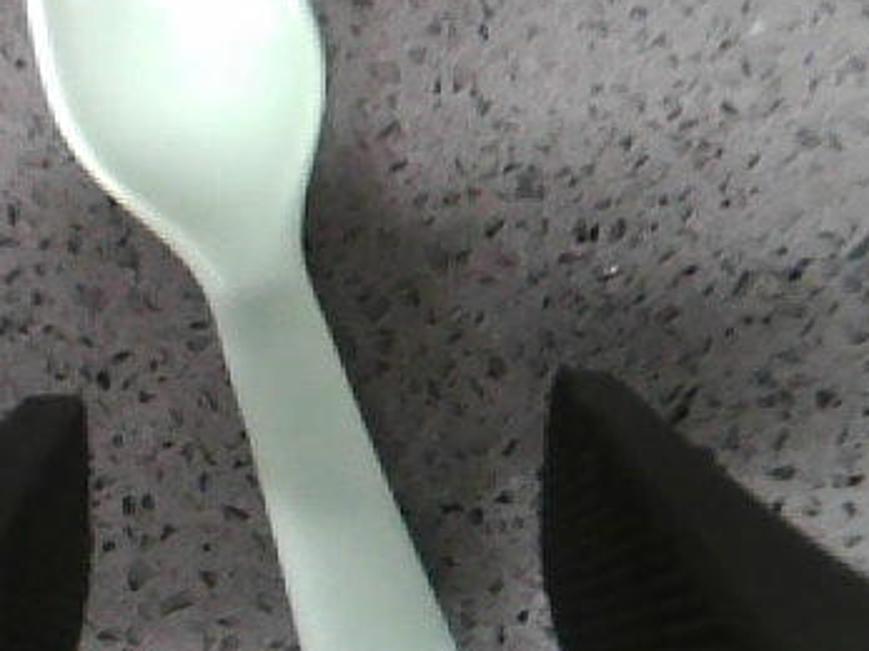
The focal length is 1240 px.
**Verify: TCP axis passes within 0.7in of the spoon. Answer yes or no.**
No

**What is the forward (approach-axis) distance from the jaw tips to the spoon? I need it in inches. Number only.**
1.7

